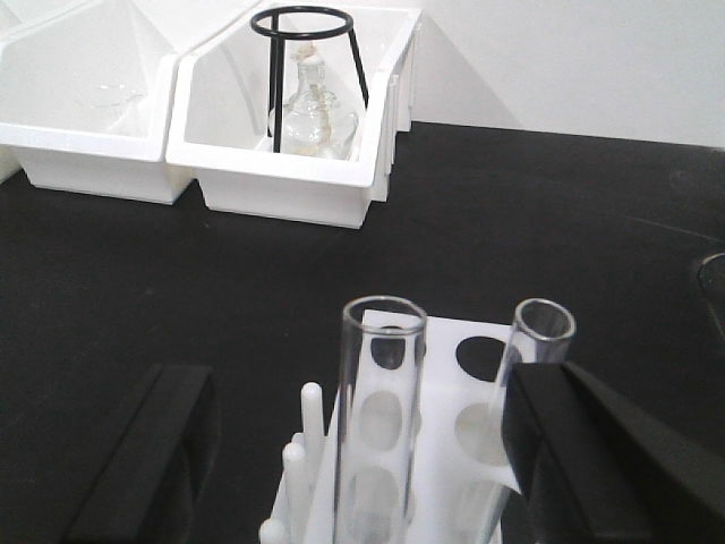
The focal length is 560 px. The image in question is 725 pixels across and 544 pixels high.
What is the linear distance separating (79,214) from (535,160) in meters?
0.404

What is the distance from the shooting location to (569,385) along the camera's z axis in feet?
0.322

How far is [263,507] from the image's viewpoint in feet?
0.859

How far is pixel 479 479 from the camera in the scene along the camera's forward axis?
169 mm

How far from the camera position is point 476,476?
0.170 meters

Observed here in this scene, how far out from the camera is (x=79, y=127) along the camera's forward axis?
0.530 m

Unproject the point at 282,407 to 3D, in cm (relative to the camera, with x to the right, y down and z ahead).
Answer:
(-4.3, 8.4, 30.7)

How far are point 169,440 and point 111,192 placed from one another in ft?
1.416

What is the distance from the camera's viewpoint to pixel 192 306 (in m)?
0.370

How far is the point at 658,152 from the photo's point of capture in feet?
1.805

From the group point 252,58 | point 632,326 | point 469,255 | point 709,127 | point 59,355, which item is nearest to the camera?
point 59,355

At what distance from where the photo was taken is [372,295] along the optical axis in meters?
0.380

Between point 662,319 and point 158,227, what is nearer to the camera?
point 662,319

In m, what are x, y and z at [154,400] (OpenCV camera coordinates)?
(-0.034, 0.024, 0.093)

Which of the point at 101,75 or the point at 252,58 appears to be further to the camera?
the point at 101,75

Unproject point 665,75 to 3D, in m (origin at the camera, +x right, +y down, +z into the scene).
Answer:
(0.286, -0.168, 0.533)

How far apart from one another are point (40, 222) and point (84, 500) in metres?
0.433

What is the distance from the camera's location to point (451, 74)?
57.2cm

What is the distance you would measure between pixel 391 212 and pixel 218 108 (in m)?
0.166

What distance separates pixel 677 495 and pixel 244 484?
0.239 meters

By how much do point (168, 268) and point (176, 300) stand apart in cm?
3.7

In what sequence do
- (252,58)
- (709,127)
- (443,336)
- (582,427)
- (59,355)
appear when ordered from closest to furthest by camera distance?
(582,427)
(443,336)
(59,355)
(252,58)
(709,127)

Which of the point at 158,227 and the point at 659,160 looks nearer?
the point at 158,227
